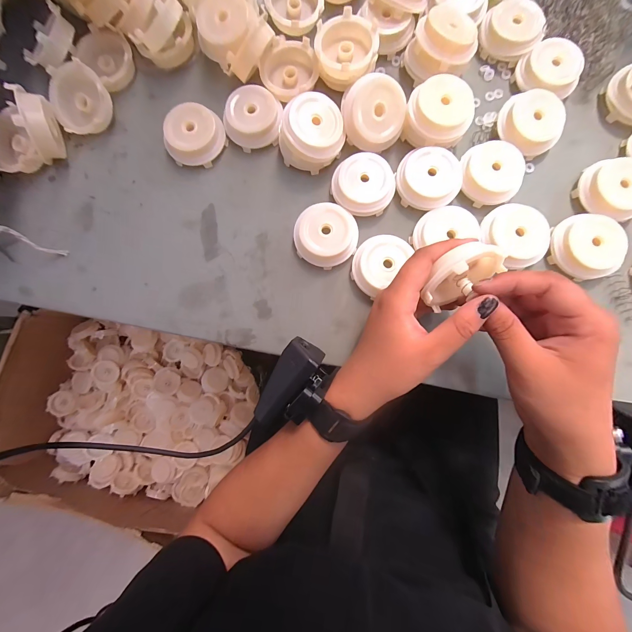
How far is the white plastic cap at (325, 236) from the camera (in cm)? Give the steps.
Opposite edges: (325, 202), (325, 269)
Physical size ≈ 6.1 cm
Size in pixels = 269 - 202 = 67 px
Focal length ≈ 280 px
Depth = focal length * physical size / size in pixels = 280 * 6.1 / 67 = 25.5 cm
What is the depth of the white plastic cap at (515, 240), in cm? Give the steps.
Opposite edges: (481, 236), (550, 236)
Physical size ≈ 6.2 cm
Size in pixels = 550 - 481 = 69 px
Depth = focal length * physical size / size in pixels = 280 * 6.2 / 69 = 25.2 cm
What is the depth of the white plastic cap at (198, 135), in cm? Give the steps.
Opposite edges: (194, 102), (195, 167)
Physical size ≈ 6.2 cm
Size in pixels = sqrt((195 - 194)^2 + (167 - 102)^2) = 65 px
Depth = focal length * physical size / size in pixels = 280 * 6.2 / 65 = 26.7 cm
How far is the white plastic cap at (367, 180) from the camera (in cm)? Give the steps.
Opposite edges: (330, 184), (395, 184)
Physical size ≈ 6.0 cm
Size in pixels = 395 - 330 = 65 px
Depth = focal length * physical size / size in pixels = 280 * 6.0 / 65 = 25.8 cm
